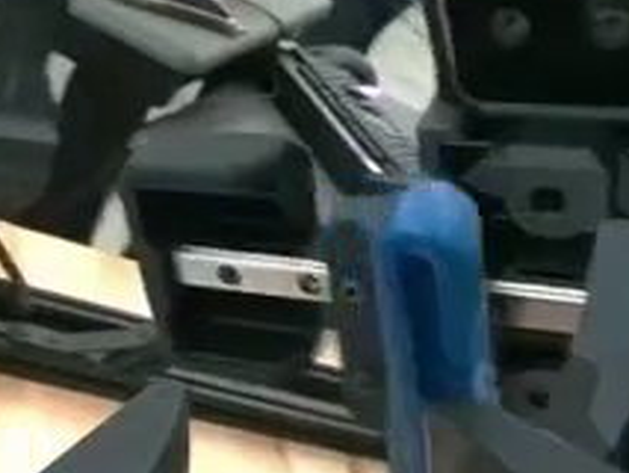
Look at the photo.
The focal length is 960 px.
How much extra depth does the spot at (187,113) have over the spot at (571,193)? Approximately 73.7 cm.
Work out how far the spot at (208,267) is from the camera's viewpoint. Close to 21.9 cm.
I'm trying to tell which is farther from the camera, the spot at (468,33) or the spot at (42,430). Probably the spot at (42,430).
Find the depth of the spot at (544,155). Its depth is about 19.0 cm.
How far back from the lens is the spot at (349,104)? Roughly 108.3 cm.
